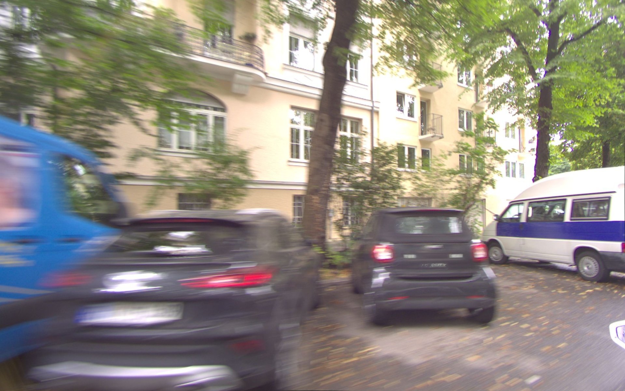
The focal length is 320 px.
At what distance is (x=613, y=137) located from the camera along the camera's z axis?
18042 millimetres

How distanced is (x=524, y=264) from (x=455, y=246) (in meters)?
6.45

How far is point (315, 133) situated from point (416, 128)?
12.3 metres

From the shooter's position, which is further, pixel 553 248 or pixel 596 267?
pixel 553 248

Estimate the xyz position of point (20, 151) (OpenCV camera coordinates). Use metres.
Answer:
(-2.62, -0.40, 2.85)

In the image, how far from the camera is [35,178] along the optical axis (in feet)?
9.73

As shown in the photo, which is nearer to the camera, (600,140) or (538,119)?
(538,119)

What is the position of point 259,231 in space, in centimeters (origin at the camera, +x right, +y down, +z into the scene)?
(-48, 28, 277)

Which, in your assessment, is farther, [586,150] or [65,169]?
[586,150]

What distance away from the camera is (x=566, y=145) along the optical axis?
827 inches

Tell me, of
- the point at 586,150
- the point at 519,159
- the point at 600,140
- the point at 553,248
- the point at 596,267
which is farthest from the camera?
the point at 519,159

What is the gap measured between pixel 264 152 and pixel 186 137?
10.1 feet

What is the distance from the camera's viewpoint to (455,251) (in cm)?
412

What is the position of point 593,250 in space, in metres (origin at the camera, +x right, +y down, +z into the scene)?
(5.83, 1.06, 6.71)

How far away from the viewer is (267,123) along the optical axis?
44.4 ft

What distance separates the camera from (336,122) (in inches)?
309

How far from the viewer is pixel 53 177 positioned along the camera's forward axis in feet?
10.0

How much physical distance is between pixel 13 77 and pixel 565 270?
1152cm

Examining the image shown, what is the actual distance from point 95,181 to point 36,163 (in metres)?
0.69

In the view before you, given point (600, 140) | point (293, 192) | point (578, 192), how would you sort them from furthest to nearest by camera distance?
point (600, 140)
point (293, 192)
point (578, 192)

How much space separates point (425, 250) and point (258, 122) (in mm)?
10637

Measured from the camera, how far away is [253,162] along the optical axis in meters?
13.2

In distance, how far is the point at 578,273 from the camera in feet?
23.0
